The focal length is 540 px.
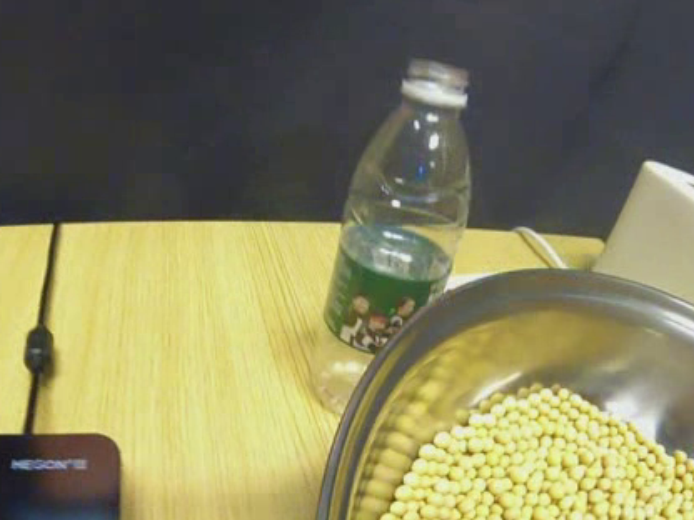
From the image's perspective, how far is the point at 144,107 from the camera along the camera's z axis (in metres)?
0.48

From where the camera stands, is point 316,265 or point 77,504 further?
point 316,265

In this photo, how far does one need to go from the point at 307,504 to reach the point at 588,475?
14.5 centimetres

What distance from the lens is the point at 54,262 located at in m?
0.41

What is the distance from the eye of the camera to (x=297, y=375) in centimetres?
34.5

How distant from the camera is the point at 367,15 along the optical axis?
486 millimetres

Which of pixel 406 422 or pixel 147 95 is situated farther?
pixel 147 95

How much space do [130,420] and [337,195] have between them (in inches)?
15.62

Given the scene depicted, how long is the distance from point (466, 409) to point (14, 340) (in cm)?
29.4

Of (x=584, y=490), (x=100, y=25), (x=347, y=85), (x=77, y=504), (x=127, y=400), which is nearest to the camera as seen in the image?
(x=77, y=504)

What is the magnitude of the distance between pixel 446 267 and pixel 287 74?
0.34 meters

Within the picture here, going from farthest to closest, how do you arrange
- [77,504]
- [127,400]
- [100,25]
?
[100,25]
[127,400]
[77,504]

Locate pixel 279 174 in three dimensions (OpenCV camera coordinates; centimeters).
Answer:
(-7.0, -10.7, 57.1)

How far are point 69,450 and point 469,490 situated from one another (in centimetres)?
17.6

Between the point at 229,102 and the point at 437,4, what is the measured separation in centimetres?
24.8

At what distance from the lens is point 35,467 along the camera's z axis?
0.602 ft

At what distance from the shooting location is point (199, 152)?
0.53 metres

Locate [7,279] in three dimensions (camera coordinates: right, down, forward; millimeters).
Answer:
(-275, 11, 373)

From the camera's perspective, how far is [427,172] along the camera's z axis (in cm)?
24.4

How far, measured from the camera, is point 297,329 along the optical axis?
1.279 feet

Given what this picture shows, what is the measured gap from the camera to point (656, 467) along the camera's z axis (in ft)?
0.73

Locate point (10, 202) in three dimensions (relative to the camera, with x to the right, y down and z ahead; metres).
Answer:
(-0.354, -0.081, 0.489)

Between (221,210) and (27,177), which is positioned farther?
(221,210)
